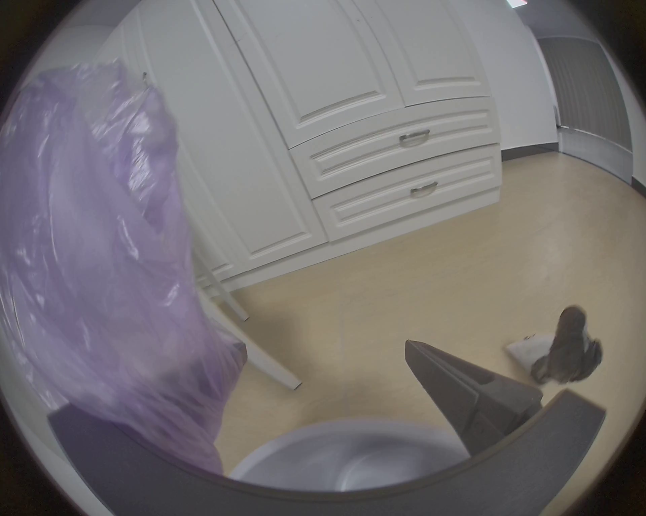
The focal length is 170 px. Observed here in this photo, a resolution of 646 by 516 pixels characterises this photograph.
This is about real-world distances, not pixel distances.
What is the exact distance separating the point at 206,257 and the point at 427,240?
3.100 feet

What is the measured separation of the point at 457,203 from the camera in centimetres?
57.3

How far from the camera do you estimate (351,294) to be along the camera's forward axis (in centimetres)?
53.1

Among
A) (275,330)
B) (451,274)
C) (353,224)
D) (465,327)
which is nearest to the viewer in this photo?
(465,327)

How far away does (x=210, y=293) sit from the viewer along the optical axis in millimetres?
869

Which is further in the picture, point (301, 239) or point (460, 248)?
point (301, 239)

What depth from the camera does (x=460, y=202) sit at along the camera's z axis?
0.569 meters

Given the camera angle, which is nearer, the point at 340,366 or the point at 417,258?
the point at 340,366

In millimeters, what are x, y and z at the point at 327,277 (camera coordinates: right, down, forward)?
(17, 71, 652)

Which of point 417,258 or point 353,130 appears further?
point 417,258

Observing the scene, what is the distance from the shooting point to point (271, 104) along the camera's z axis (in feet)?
1.352

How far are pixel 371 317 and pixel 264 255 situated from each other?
1.651 feet

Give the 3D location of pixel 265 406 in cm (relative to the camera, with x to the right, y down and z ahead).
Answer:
(-13.5, 35.3, 32.4)

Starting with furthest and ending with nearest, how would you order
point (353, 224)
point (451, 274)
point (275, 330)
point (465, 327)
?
point (353, 224) > point (275, 330) > point (451, 274) > point (465, 327)

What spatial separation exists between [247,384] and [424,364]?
504 millimetres

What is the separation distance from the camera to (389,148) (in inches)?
18.84

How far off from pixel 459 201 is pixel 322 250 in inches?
23.50

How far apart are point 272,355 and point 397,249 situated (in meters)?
0.546

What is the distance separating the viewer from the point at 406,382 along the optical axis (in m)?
0.273

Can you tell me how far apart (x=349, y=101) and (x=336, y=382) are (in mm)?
748

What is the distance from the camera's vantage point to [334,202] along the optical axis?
0.591 metres

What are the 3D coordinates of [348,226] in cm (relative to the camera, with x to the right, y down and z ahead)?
(9.5, -11.9, 64.4)

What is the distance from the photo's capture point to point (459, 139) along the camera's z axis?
42.8 centimetres
